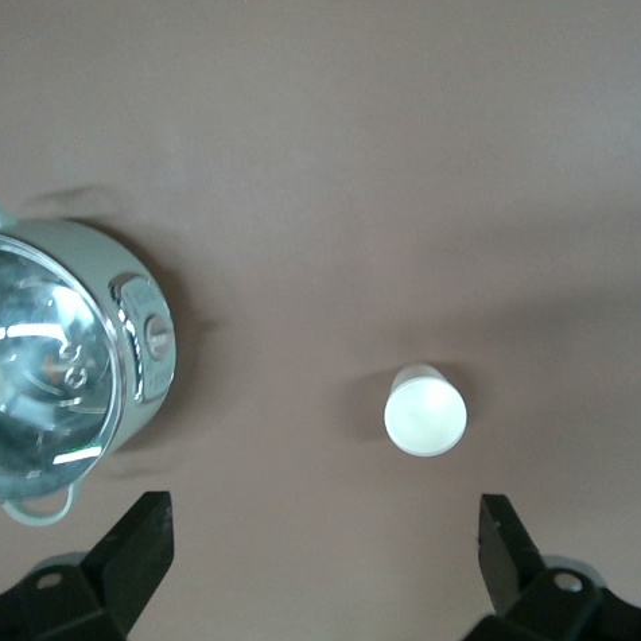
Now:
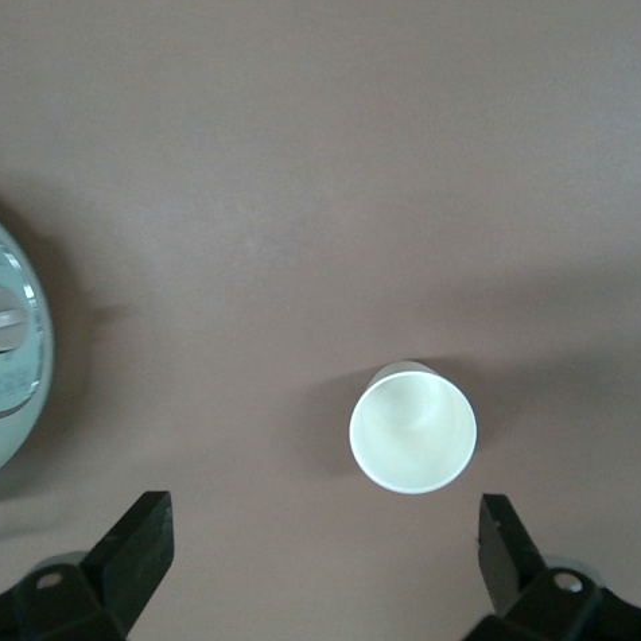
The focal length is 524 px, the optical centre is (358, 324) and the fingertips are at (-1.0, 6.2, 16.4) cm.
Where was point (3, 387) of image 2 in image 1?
[159, 381]
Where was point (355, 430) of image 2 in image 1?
[387, 416]
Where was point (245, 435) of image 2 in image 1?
[305, 411]
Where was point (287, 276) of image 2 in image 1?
[339, 302]
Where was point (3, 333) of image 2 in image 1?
[161, 347]
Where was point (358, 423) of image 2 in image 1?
[388, 409]
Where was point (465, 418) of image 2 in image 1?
[459, 409]
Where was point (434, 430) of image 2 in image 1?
[439, 418]
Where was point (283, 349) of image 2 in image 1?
[334, 352]
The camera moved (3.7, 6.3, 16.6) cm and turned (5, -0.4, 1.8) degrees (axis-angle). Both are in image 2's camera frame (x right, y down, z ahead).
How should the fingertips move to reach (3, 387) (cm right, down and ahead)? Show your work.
Same point in image 1: (159, 381)
Lens distortion: small
Corrected for the turn = (159, 381) rotated by (-5, 0.4, -1.8) degrees = (163, 434)
Parallax in x = 163 - 3 = 160 px
Pixels from centre = 163 - 358 = -195 px
Depth = (focal length * move right - pixels from centre * move ahead) / parallax = (524 * 3.7 - (-195) * 16.6) / 160 = (1938.8 - (-3237)) / 160 = 5175.8 / 160 = 32.3 cm
Right of the camera: about -22.1 cm
Down from the camera: about 3.9 cm
Offset = (right, down, depth) - fingertips = (-22.1, 3.9, 32.3) - (-1.0, 6.2, 16.4) = (-21.1, -2.3, 15.9) cm
Is that point where the fingertips would close? no
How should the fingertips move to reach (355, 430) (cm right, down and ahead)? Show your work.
Same point in image 1: (387, 416)
Lens distortion: small
Corrected for the turn = (387, 416) rotated by (-5, 0.4, -1.8) degrees = (395, 463)
Parallax in x = 395 - 355 = 40 px
Pixels from centre = 395 - 358 = 37 px
Depth = (focal length * move right - pixels from centre * move ahead) / parallax = (524 * 3.7 - 37 * 16.6) / 40 = (1938.8 - 614.2) / 40 = 1324.6 / 40 = 33.1 cm
Right of the camera = (x - centre x) * depth / focal length = (355 - 358) * 33.1 / 524 = -0.2 cm
Down from the camera = (y - centre y) * depth / focal length = (430 - 324) * 33.1 / 524 = 6.7 cm
Offset = (right, down, depth) - fingertips = (-0.2, 6.7, 33.1) - (-1.0, 6.2, 16.4) = (0.8, 0.5, 16.7) cm
Is that point where the fingertips would close? no
